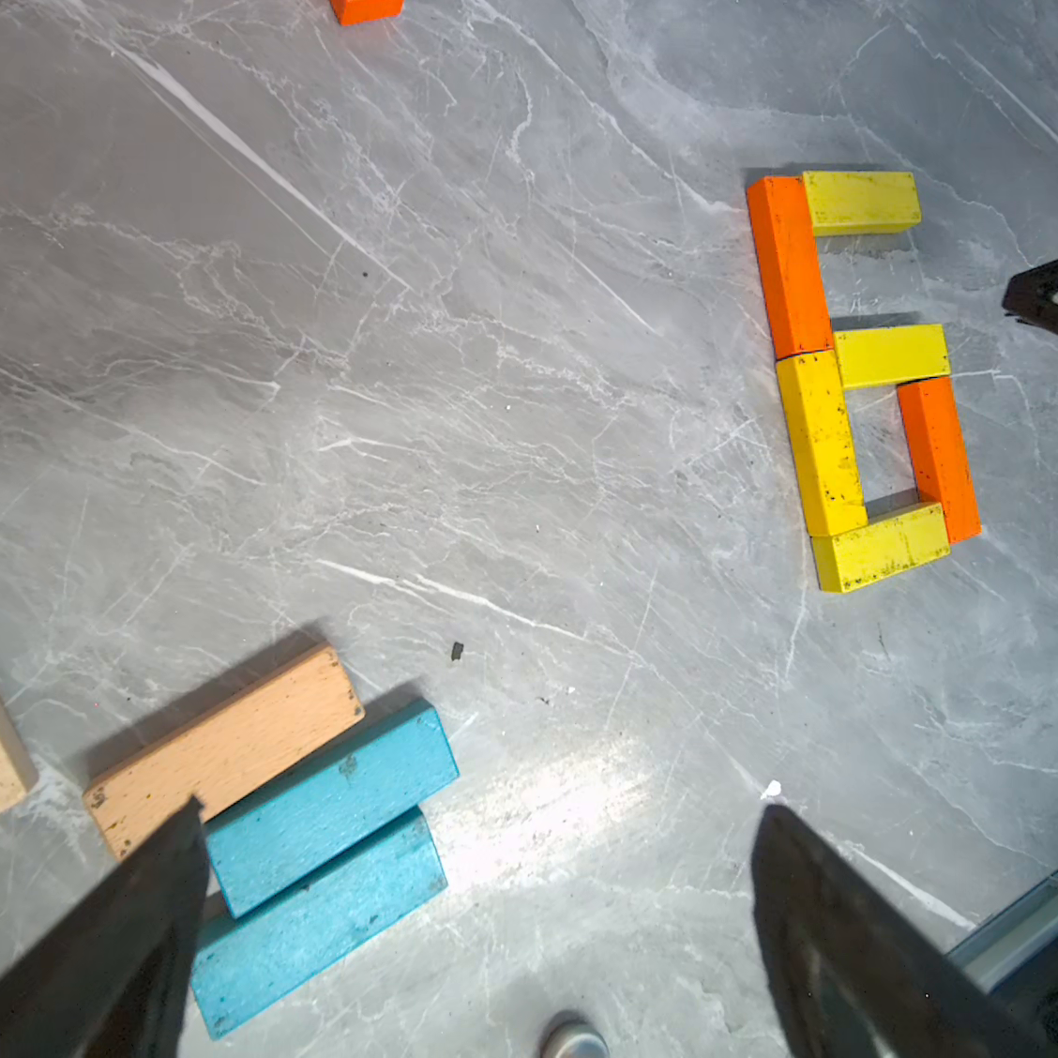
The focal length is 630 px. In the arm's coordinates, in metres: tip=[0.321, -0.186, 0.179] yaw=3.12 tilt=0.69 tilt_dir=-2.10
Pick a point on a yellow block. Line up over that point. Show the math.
Yellow block: pixel (858, 200)
Spot straight below the gripper: (336, 680)
Offset right in the picture ≈ 0.283 m
Offset up in the picture ≈ 0.232 m
Picture right, in the arm's axes = (cos(yaw), sin(yaw)) = (cos(3.12), sin(3.12)) = (-1.000, 0.022)
Picture up, in the arm's axes = (-sin(yaw), cos(yaw)) = (-0.022, -1.000)
Move = offset right × picture right + offset up × picture up = 0.283 × (-1.000, 0.022) + 0.232 × (-0.022, -1.000) = (-0.288, -0.226) m
New position = tip + move = (0.321, -0.186) + (-0.288, -0.226) = (0.033, -0.412) m
Distance to move = √((-0.288)² + (-0.226)²) = 0.366 m
Lined up before moving (within 0.02 m)? 0.366 ≥ 0.02, so no
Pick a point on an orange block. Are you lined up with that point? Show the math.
Orange block: pixel (778, 196)
Spot straight below the gripper: (336, 680)
Offset right in the picture ≈ 0.223 m
Offset up in the picture ≈ 0.222 m
Picture right, in the arm's axes = (cos(yaw), sin(yaw)) = (cos(3.12), sin(3.12)) = (-1.000, 0.022)
Picture up, in the arm's axes = (-sin(yaw), cos(yaw)) = (-0.022, -1.000)
Move = offset right × picture right + offset up × picture up = 0.223 × (-1.000, 0.022) + 0.222 × (-0.022, -1.000) = (-0.228, -0.217) m
New position = tip + move = (0.321, -0.186) + (-0.228, -0.217) = (0.093, -0.403) m
Distance to move = √((-0.228)² + (-0.217)²) = 0.315 m
Lined up (within 0.02 m)? 0.315 ≥ 0.02, so no
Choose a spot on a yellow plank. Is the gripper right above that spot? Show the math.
Yellow plank: pixel (815, 407)
Spot straight below the gripper: (336, 680)
Offset right in the picture ≈ 0.245 m
Offset up in the picture ≈ 0.117 m
Picture right, in the arm's axes = (cos(yaw), sin(yaw)) = (cos(3.12), sin(3.12)) = (-1.000, 0.022)
Picture up, in the arm's axes = (-sin(yaw), cos(yaw)) = (-0.022, -1.000)
Move = offset right × picture right + offset up × picture up = 0.245 × (-1.000, 0.022) + 0.117 × (-0.022, -1.000) = (-0.248, -0.112) m
New position = tip + move = (0.321, -0.186) + (-0.248, -0.112) = (0.073, -0.298) m
Distance to move = √((-0.248)² + (-0.112)²) = 0.272 m
Lined up (within 0.02 m)? 0.272 ≥ 0.02, so no
